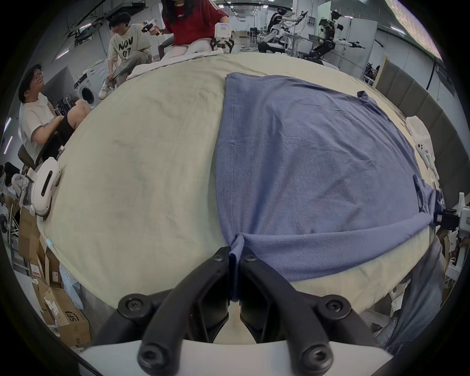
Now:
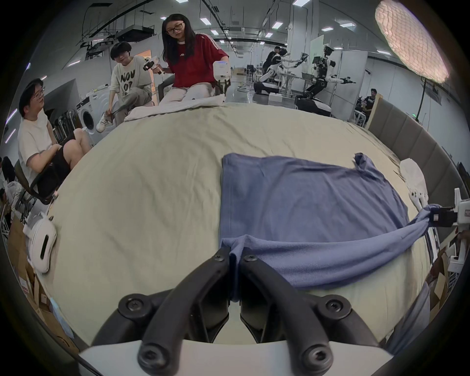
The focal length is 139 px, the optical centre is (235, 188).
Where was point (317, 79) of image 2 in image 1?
[324, 40]
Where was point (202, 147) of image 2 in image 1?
[206, 73]
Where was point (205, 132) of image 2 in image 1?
[209, 67]
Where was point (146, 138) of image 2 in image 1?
[152, 80]
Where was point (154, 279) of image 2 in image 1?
[151, 155]
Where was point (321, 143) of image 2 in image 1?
[323, 78]
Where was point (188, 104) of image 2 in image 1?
[190, 56]
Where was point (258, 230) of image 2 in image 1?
[261, 110]
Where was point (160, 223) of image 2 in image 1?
[165, 116]
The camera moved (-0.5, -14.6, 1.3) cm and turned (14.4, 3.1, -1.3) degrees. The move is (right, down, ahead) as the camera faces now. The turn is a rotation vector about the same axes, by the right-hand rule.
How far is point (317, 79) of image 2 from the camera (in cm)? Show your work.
Match in image 1: (324, 40)
Lens distortion: too large to triangulate
Depth by eye ≈ 168.0 cm
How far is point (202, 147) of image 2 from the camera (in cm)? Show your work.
Match in image 1: (206, 73)
Lens distortion: too large to triangulate
Depth by eye ≈ 39.2 cm
